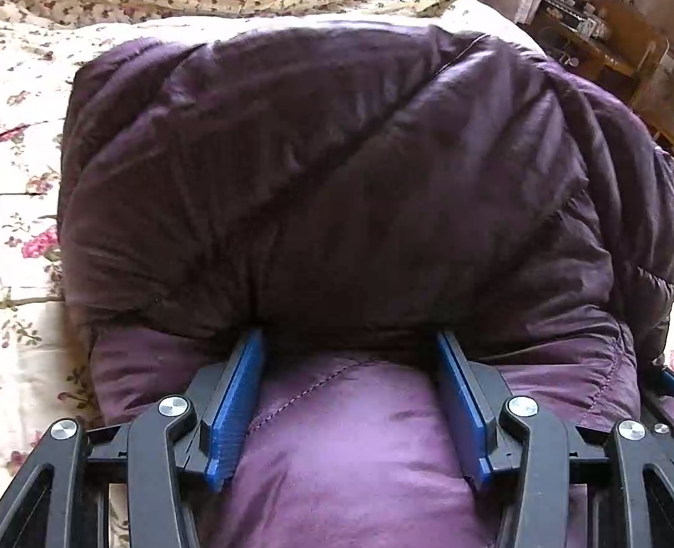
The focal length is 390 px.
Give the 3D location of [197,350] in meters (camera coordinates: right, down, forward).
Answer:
(-0.045, 0.025, 0.118)

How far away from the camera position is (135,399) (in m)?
0.104

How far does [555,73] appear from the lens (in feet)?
0.373

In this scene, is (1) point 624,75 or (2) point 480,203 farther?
(1) point 624,75

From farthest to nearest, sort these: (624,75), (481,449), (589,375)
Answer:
(624,75), (589,375), (481,449)

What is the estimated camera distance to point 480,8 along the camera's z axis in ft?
2.569

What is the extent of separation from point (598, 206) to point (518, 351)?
2.47 inches

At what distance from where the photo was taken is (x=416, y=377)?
0.375ft

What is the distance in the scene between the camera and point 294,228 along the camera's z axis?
0.366 ft

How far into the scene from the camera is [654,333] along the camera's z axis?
0.427 ft

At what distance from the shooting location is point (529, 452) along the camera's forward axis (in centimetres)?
6.3

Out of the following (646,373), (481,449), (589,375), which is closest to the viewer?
(481,449)

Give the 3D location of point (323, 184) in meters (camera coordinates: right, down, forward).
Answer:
(-0.004, -0.025, 0.109)

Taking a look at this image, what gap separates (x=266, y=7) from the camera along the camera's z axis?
0.701m

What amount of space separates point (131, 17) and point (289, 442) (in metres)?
0.905

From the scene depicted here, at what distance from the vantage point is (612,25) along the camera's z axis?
48.92 inches

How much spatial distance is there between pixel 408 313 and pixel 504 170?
0.054 meters

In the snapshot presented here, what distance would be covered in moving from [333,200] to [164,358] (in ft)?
0.235

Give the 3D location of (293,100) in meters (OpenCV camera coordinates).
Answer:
(-0.013, -0.050, 0.103)

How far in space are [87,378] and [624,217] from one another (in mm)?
228

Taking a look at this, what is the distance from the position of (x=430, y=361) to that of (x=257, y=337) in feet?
0.176

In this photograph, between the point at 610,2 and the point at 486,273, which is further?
the point at 610,2

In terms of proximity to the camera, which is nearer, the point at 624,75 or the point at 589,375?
the point at 589,375
